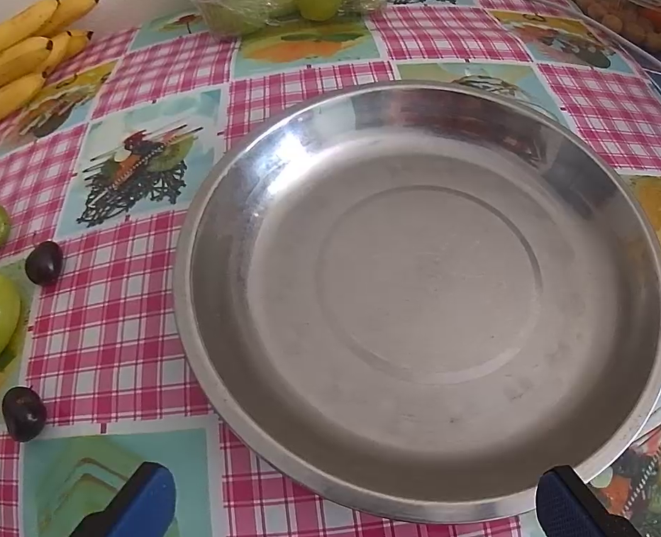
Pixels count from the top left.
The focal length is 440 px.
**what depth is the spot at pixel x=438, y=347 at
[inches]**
7.6 inches

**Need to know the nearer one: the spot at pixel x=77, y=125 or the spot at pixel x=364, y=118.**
the spot at pixel x=364, y=118

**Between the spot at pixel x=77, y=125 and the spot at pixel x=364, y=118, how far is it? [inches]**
9.8 inches

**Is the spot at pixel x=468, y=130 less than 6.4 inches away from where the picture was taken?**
nope

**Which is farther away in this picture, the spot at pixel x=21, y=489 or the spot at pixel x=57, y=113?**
the spot at pixel x=57, y=113

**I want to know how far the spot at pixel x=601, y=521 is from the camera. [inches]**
2.6 inches

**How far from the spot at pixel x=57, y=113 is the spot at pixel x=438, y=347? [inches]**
15.5 inches

